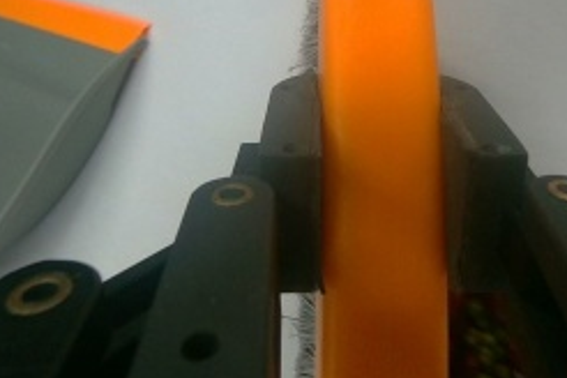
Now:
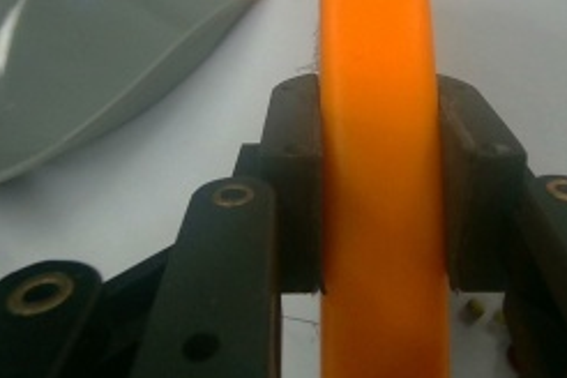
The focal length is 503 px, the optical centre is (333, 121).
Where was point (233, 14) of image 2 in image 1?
[119, 74]
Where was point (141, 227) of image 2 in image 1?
hidden
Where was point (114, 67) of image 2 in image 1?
[33, 158]
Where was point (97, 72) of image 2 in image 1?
[21, 166]
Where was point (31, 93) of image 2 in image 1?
out of view
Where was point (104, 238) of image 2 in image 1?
hidden
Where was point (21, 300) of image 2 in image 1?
on the gripper
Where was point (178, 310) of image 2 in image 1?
on the gripper
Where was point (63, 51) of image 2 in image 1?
out of view
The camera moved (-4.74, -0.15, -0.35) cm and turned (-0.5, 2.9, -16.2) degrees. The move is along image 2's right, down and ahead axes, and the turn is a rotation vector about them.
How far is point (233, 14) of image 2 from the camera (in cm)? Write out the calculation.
In image 1: (119, 74)
Lens distortion: small
Without the rotation = (119, 74) rotated by (0.5, -2.9, 16.2) degrees = (111, 6)
Shift in x = 111 - 233 = -122 px
Pixels from centre = 111 - 333 = -222 px
Depth = (focal length × move right - pixels from centre × move ahead) / shift = (503 × (-4.74) - (-222) × (-0.35)) / (-122) = (-2384.22 - 77.7) / (-122) = -2461.92 / (-122) = 20.2 cm
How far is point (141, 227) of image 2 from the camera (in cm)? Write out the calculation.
In image 1: hidden, so can't triangulate
Depth ≈ 19.0 cm
